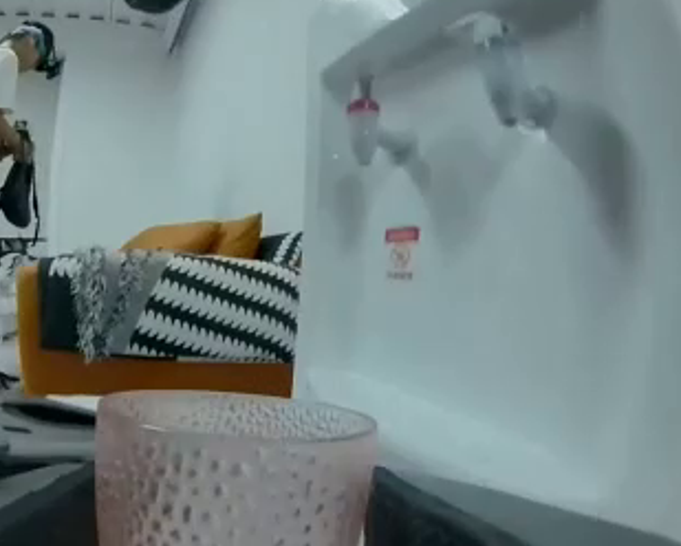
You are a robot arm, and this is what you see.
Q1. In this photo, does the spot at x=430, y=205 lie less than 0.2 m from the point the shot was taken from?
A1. nope

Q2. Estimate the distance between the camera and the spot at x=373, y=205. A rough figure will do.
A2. approximately 0.30 m

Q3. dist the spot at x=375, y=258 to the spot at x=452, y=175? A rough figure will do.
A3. approximately 0.09 m

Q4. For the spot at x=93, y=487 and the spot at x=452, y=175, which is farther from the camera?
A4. the spot at x=452, y=175

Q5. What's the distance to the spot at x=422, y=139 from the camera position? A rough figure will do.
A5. approximately 0.27 m

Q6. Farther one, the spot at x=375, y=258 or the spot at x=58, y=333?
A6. the spot at x=58, y=333

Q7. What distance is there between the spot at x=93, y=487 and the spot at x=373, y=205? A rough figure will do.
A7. approximately 0.28 m

